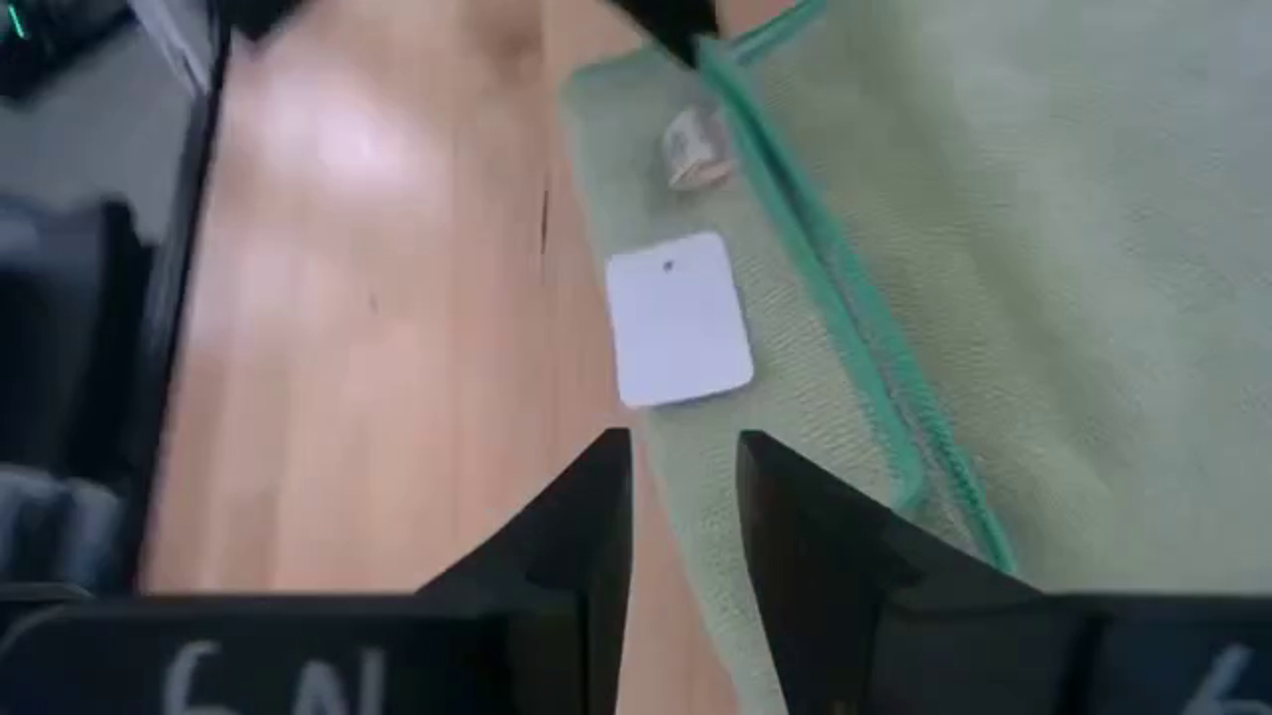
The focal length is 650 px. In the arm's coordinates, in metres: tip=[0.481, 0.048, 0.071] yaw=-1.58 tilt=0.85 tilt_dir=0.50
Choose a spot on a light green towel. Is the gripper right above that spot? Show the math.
Light green towel: pixel (1004, 149)
Where the gripper would land: (809, 514)
Error right in the picture ~ 0.060 m
Error up in the picture ~ 0.089 m
Picture right, in the arm's axes = (cos(yaw), sin(yaw)) = (cos(-1.58), sin(-1.58)) = (-0.009, -1.000)
Picture up, in the arm's axes = (-sin(yaw), cos(yaw)) = (1.000, -0.009)
Move = error right * picture right + error up * picture up = 0.060 * (-0.009, -1.000) + 0.089 * (1.000, -0.009) = (0.088, -0.061) m
Goal = tip + move = (0.481, 0.048) + (0.088, -0.061) = (0.569, -0.013) m
Length of the move = sqrt(0.088**2 + (-0.061)**2) = 0.107 m
Lined up (within 0.02 m)? 0.107 >= 0.02, so no
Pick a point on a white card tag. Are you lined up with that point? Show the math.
White card tag: pixel (682, 348)
Where the gripper would land: (809, 514)
Error right in the picture ~ -0.031 m
Error up in the picture ~ 0.050 m
Picture right, in the arm's axes = (cos(yaw), sin(yaw)) = (cos(-1.58), sin(-1.58)) = (-0.009, -1.000)
Picture up, in the arm's axes = (-sin(yaw), cos(yaw)) = (1.000, -0.009)
Move = error right * picture right + error up * picture up = -0.031 * (-0.009, -1.000) + 0.050 * (1.000, -0.009) = (0.050, 0.031) m
Goal = tip + move = (0.481, 0.048) + (0.050, 0.031) = (0.531, 0.079) m
Length of the move = sqrt(0.050**2 + 0.031**2) = 0.059 m
Lined up (within 0.02 m)? 0.059 >= 0.02, so no
